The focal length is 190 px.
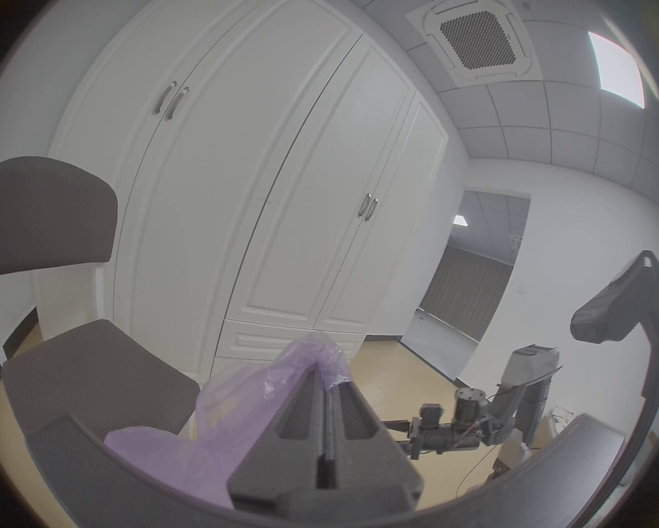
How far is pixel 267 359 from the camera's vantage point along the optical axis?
73.8 cm

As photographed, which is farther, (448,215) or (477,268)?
(477,268)

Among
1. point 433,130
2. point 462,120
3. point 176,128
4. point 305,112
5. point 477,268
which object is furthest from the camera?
point 477,268

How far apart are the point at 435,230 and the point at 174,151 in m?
2.499

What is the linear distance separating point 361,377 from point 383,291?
0.817 meters

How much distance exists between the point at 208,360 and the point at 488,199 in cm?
440.9

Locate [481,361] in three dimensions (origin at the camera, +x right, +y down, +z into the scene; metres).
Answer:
(1.713, 1.068, 1.586)

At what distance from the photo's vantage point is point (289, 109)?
1.639 ft

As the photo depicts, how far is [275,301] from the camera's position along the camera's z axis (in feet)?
2.291

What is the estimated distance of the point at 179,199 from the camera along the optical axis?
1.402 ft

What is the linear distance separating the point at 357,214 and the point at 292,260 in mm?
335

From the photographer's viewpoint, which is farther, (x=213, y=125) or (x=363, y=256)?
(x=363, y=256)

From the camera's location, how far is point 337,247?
0.773m

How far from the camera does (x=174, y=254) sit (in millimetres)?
461

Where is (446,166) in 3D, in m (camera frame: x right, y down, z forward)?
(1.425, -1.191, 1.928)

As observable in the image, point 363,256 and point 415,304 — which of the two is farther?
point 415,304

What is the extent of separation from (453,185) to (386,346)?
2281mm

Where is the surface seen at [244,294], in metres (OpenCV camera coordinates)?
(-0.302, 0.106, 0.623)

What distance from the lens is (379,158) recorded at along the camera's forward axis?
2.420ft

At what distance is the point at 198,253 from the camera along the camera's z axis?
502 millimetres

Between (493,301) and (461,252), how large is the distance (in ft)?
6.472

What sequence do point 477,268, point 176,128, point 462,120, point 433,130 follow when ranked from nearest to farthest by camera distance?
point 176,128, point 433,130, point 462,120, point 477,268

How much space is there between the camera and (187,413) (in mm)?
242
